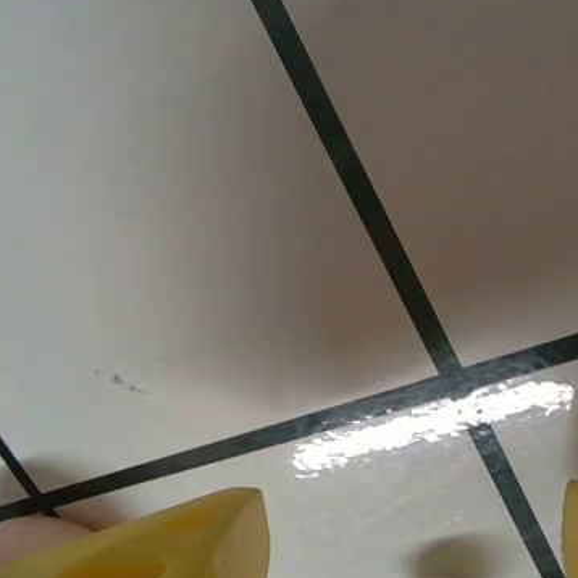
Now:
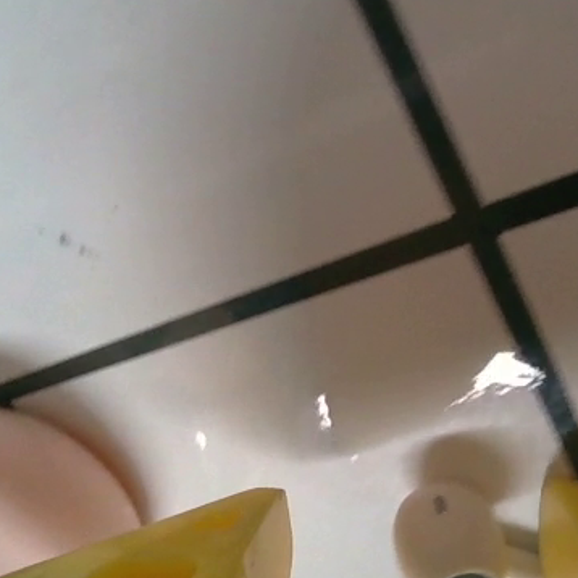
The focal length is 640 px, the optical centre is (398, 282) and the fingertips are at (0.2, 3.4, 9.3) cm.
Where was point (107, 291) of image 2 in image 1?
[150, 421]
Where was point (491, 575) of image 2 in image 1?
out of view
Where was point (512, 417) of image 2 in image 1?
[488, 523]
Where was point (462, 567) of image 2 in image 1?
out of view
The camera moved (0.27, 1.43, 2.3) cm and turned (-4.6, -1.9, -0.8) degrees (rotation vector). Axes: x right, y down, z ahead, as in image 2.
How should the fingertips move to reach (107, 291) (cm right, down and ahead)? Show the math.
Match in image 1: (150, 421)
Lens distortion: small
Corrected for the turn = (150, 421) rotated by (4.6, 1.9, 0.8) degrees = (176, 363)
Disparity in y = 363 - 291 = 72 px
Pixels from centre = 363 - 282 = 81 px
Depth = (focal length * move down - pixels from centre * move ahead) / disparity = (640 * 1.43 - 81 * 2.3) / 72 = (915.2 - 186.3) / 72 = 728.9 / 72 = 10.1 cm
Right of the camera = (x - centre x) * depth / focal length = (107 - 398) * 10.1 / 640 = -4.6 cm
Down from the camera = (y - centre y) * depth / focal length = (291 - 282) * 10.1 / 640 = 0.1 cm
From the fingertips = (right, down, depth) - fingertips = (-4.6, 0.1, 10.1) - (0.2, 3.4, 9.3) = (-4.8, -3.3, 0.8) cm
If I closed now, would that point be between the fingertips? no
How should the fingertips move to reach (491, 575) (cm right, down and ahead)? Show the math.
Match in image 1: out of view, so can't triangulate
Depth ≈ 8.8 cm
Right of the camera = (x - centre x) * depth / focal length = (491 - 398) * 8.8 / 640 = 1.3 cm
Down from the camera = (y - centre y) * depth / focal length = (575 - 282) * 8.8 / 640 = 4.0 cm
From the fingertips = (right, down, depth) - fingertips = (1.3, 4.0, 8.8) - (0.2, 3.4, 9.3) = (1.1, 0.6, -0.5) cm
If I closed now, would that point be between the fingertips? yes
